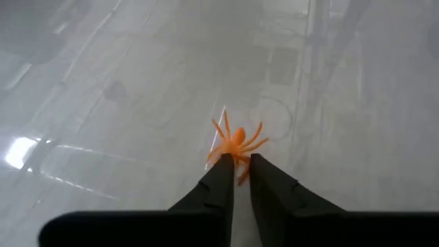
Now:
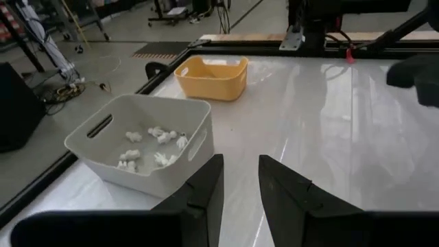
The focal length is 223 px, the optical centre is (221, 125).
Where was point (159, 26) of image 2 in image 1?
out of view
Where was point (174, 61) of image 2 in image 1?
out of view
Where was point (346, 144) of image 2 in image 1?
out of view
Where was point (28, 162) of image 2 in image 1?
out of view
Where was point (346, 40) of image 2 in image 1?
out of view
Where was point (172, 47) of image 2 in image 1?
out of view
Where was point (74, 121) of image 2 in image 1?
out of view
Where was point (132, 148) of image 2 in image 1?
out of view
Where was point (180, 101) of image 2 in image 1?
out of view
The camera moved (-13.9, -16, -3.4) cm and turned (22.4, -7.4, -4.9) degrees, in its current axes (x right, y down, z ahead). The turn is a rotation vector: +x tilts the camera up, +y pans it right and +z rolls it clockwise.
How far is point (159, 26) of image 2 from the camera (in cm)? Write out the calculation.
Same point in image 1: out of view, so can't triangulate
Depth ≈ 406.5 cm
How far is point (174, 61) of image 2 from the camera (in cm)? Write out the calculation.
Same point in image 1: out of view, so can't triangulate
Depth ≈ 64.6 cm
